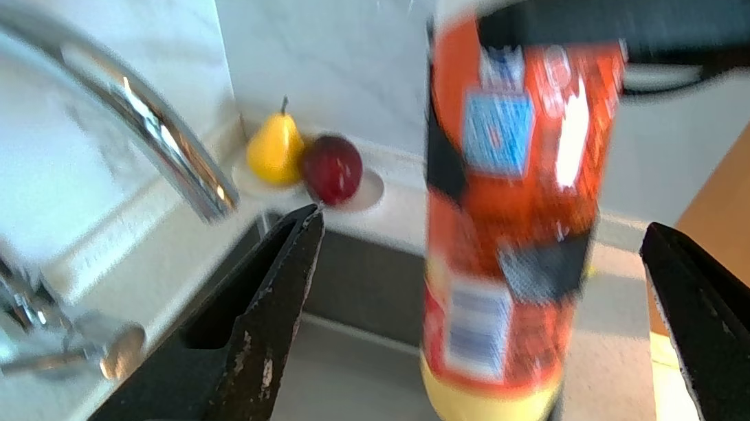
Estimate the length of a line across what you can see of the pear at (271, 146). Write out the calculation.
Actual size: about 7.1 cm
Edge pixels: (247, 156), (300, 135)
Size in the image = sqrt((300 - 247)^2 + (156 - 135)^2) = 57 px
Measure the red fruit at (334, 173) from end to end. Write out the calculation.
Actual size: about 8.1 cm
Edge pixels: (317, 139), (347, 199)
Size in the image = sqrt((347 - 317)^2 + (199 - 139)^2) = 67 px
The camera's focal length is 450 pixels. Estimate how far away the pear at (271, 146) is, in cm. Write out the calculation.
Distance = focal length * actual size / size in the image = 450 * 7.1 / 57 = 56.1 cm
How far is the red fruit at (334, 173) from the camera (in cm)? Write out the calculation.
Distance = focal length * actual size / size in the image = 450 * 8.1 / 67 = 54.4 cm
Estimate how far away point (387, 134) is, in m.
0.558
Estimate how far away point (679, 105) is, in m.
0.465
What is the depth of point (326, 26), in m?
0.487
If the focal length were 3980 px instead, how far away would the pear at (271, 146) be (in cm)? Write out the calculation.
Distance = focal length * actual size / size in the image = 3980 * 7.1 / 57 = 495.8 cm
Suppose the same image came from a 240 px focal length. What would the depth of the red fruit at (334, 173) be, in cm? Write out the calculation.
Distance = focal length * actual size / size in the image = 240 * 8.1 / 67 = 29.0 cm
